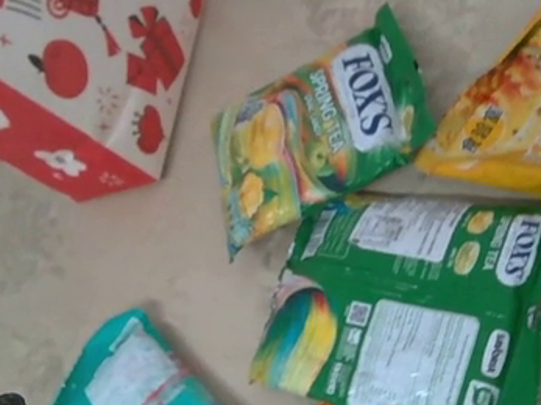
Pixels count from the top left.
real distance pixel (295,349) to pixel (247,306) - 78mm.
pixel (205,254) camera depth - 449mm.
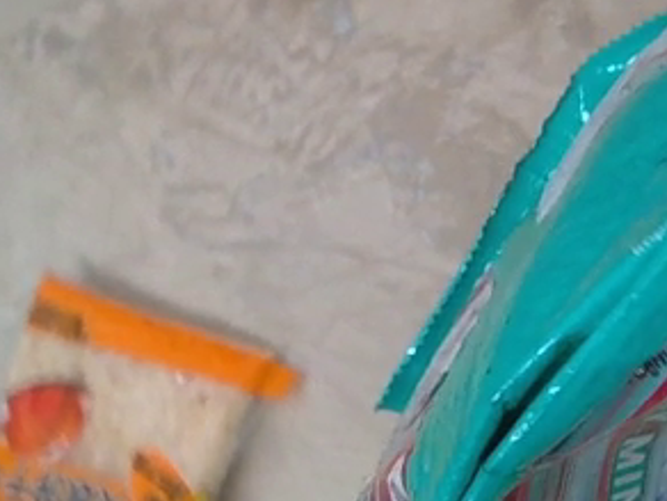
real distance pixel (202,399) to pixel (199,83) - 115mm.
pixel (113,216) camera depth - 320mm.
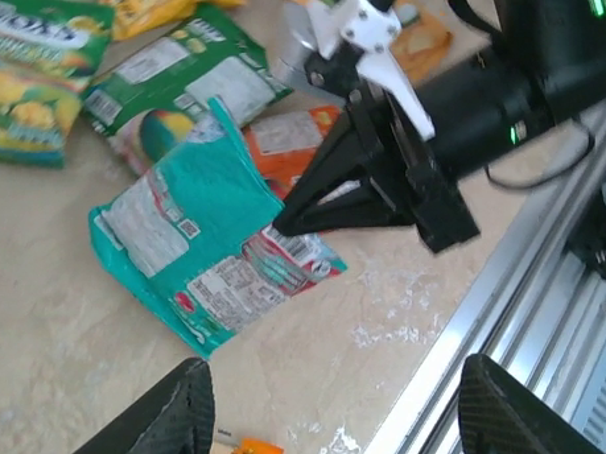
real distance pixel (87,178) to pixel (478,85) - 328mm.
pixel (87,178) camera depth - 434mm.
